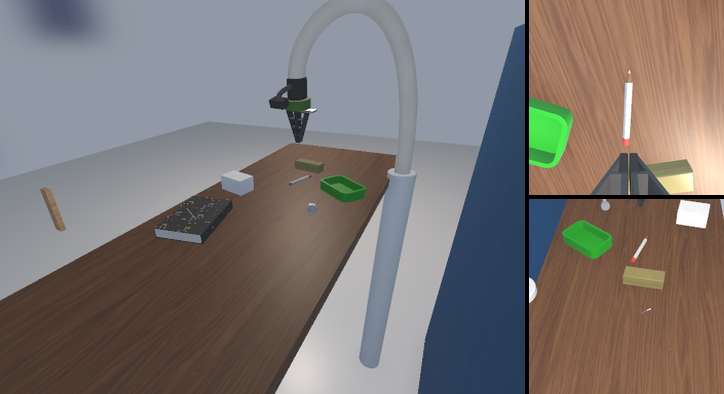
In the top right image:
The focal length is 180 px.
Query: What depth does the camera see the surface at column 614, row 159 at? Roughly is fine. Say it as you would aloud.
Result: Thirty centimetres.
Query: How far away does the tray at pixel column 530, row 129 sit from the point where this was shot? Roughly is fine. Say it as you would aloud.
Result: Twenty-eight centimetres.
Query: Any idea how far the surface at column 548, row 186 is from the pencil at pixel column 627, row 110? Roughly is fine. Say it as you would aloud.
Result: Nineteen centimetres.
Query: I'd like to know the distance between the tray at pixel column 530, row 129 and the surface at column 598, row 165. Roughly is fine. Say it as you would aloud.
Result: Twelve centimetres.
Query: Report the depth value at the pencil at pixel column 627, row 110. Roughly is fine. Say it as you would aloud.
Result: Twenty-six centimetres.
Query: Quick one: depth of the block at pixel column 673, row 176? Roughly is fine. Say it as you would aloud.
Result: Twenty-seven centimetres.
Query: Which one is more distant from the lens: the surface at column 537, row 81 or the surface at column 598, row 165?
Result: The surface at column 598, row 165.
